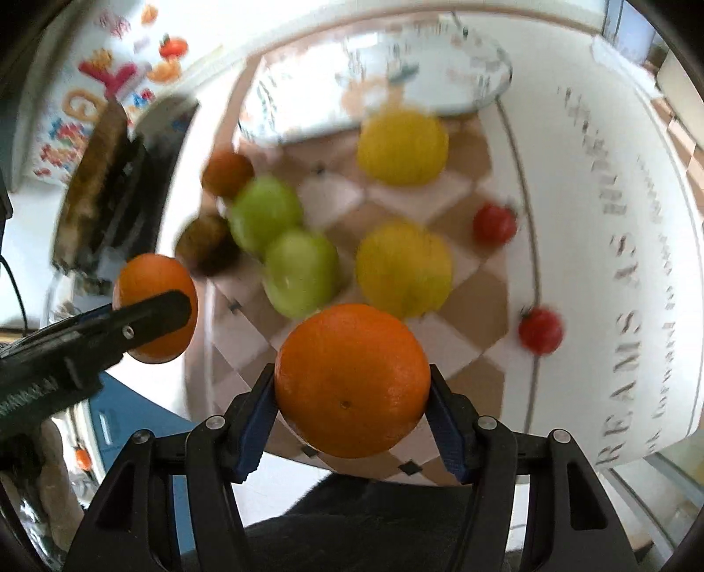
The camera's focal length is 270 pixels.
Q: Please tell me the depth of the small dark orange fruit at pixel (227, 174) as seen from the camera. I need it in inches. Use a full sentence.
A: The estimated depth of the small dark orange fruit at pixel (227, 174) from the camera is 8.2 inches.
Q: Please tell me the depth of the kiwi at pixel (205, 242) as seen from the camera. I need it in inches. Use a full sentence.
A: The estimated depth of the kiwi at pixel (205, 242) from the camera is 7.8 inches.
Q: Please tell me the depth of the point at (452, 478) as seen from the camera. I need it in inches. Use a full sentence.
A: The estimated depth of the point at (452, 478) from the camera is 6.2 inches.
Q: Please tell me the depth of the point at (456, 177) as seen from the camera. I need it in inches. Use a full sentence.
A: The estimated depth of the point at (456, 177) from the camera is 6.9 inches.
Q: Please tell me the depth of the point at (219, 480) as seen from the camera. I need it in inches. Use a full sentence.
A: The estimated depth of the point at (219, 480) from the camera is 1.9 inches.
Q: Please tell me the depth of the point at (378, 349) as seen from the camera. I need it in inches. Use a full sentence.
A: The estimated depth of the point at (378, 349) from the camera is 3.6 inches.
